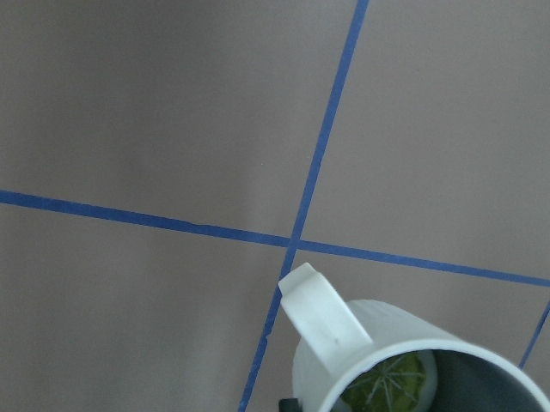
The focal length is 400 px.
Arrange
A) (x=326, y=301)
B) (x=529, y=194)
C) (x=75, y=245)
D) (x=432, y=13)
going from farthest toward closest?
(x=529, y=194) > (x=432, y=13) > (x=75, y=245) > (x=326, y=301)

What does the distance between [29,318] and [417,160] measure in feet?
1.23

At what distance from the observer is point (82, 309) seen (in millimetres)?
337

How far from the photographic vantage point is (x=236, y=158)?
0.34 m

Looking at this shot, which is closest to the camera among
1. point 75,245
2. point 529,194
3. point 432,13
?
point 75,245

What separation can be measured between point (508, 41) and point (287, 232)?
0.935 feet

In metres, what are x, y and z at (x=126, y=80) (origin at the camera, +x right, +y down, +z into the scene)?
(-0.111, -0.095, 0.297)

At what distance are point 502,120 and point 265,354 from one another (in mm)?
344

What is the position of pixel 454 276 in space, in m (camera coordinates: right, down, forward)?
(0.205, 0.079, 0.459)

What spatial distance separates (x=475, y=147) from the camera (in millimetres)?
414

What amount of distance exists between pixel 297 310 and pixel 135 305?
0.801 feet

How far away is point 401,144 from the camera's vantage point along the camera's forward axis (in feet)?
1.27

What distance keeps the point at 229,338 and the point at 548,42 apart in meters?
0.44

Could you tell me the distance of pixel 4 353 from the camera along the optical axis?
32.8 centimetres

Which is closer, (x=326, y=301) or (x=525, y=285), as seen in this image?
(x=326, y=301)

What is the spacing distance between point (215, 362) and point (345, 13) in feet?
1.12

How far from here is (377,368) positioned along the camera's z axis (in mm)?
196

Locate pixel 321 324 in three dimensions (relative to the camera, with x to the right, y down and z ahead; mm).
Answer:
(17, 43, 147)

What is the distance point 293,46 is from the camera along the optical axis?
1.074 feet

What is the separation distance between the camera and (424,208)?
0.42 metres

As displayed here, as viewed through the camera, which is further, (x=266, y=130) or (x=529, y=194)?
(x=529, y=194)

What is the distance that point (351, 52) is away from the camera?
0.34 metres
